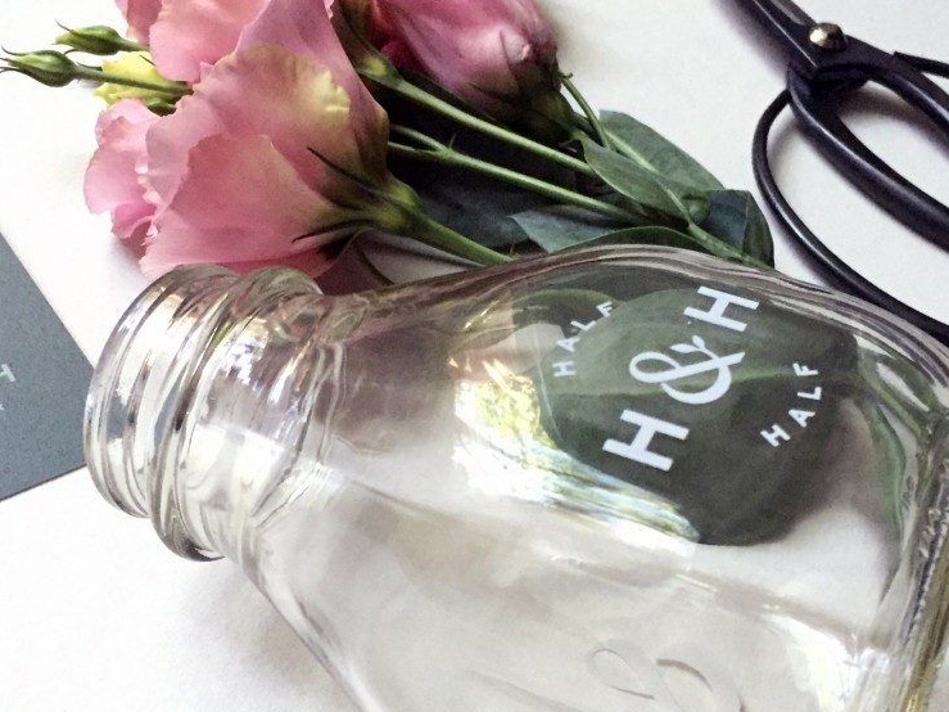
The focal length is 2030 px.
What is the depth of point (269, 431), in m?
0.334
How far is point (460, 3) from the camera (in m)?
0.390
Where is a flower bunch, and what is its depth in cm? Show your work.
Location: (358, 85)
Edge pixels: (9, 54), (749, 198)
Span in pixels = √((749 − 9)² + (198 − 54)²) = 754 px
Real span ≈ 14.7 cm
Distance from the camera = focal length × real span / span in pixels = 2030 × 14.7 / 754 = 39.6 cm
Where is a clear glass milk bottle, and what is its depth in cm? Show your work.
Location: (587, 536)
Edge pixels: (105, 356), (934, 665)
Span in pixels = √((934 − 105)² + (665 − 356)²) = 885 px
Real span ≈ 14.2 cm
Distance from the camera = focal length × real span / span in pixels = 2030 × 14.2 / 885 = 32.6 cm
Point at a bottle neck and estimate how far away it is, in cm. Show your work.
Location: (200, 401)
Edge pixels: (157, 530), (247, 275)
Span in pixels = √((247 − 157)² + (530 − 275)²) = 270 px
Real span ≈ 4.5 cm
Distance from the camera = focal length × real span / span in pixels = 2030 × 4.5 / 270 = 33.8 cm
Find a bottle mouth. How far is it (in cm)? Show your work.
Location: (166, 384)
Edge pixels: (114, 503), (215, 266)
Span in pixels = √((215 − 114)² + (503 − 266)²) = 258 px
Real span ≈ 4.2 cm
Distance from the camera = focal length × real span / span in pixels = 2030 × 4.2 / 258 = 33.0 cm
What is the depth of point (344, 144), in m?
0.374
